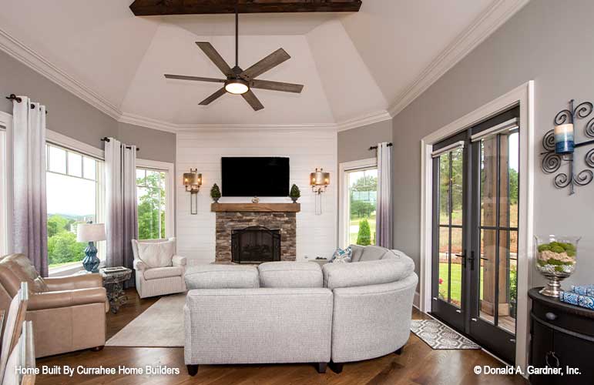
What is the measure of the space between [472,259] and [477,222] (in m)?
0.41

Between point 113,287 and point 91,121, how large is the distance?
8.89 feet

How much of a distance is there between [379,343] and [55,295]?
3.14m

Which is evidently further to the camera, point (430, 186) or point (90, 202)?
point (90, 202)

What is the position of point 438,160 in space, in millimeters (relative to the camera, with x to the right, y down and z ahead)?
(1960, -442, 4023)

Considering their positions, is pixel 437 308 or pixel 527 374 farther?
pixel 437 308

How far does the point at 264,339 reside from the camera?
2.48 m

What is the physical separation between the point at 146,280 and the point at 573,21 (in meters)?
5.67

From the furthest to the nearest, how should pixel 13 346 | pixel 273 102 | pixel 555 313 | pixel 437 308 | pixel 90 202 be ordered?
pixel 273 102, pixel 90 202, pixel 437 308, pixel 555 313, pixel 13 346

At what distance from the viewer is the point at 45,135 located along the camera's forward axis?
3676 millimetres

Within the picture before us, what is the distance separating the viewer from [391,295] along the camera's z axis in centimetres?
261

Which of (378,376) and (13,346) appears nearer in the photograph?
(13,346)

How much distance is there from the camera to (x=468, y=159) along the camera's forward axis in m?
3.32

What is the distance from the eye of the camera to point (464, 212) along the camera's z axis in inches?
133

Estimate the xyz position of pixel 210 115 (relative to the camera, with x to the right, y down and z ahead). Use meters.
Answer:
(-1.86, -1.67, 6.27)

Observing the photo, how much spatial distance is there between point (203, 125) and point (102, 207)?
2.58 meters

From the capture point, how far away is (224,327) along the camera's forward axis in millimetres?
2451

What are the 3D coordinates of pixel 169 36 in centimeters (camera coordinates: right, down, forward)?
(-211, -257, 479)

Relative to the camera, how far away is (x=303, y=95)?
589 cm

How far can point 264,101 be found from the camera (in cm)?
600

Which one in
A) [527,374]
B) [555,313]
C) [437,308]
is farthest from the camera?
[437,308]

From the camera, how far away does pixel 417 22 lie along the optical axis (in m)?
3.48

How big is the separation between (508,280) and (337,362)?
5.89ft
